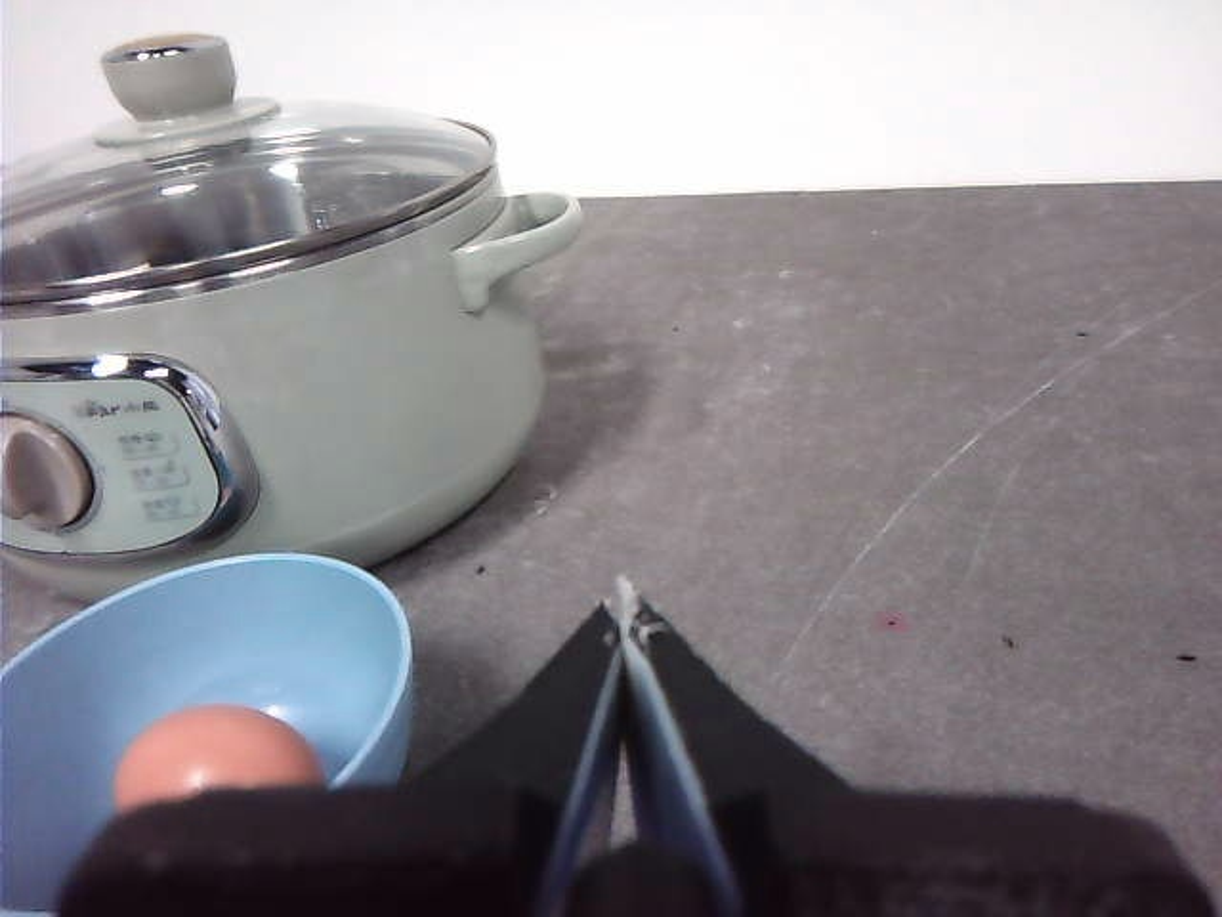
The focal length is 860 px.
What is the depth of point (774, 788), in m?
0.079
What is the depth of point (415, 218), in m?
0.303
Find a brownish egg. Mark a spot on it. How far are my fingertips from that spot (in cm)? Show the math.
Where the fingertips would meet: pixel (625, 622), depth ≈ 13.4 cm
Brownish egg: pixel (216, 755), depth ≈ 23.2 cm
Ahead = object depth − fingertip depth = 23.2 − 13.4 = 9.8 cm
Right of the fingertips ≈ -11.0 cm
Down from the fingertips ≈ 5.4 cm
Straight-line distance = √(ahead² + right² + down²) = √(9.8² + (-11.0)² + 5.4²) = 15.7 cm
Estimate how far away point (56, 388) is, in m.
0.265
